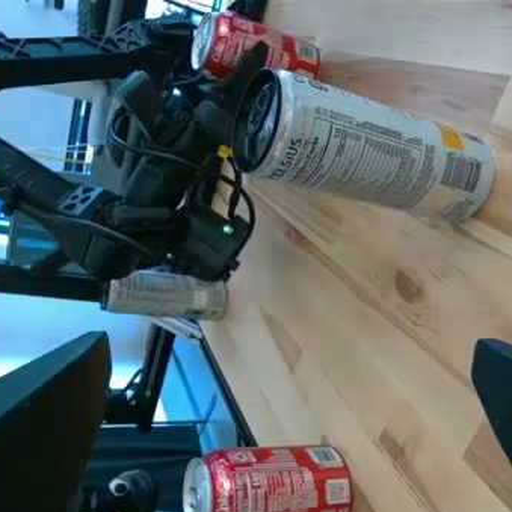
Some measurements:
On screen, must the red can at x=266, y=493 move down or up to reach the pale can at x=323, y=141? up
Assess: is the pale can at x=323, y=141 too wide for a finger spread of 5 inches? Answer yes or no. No.
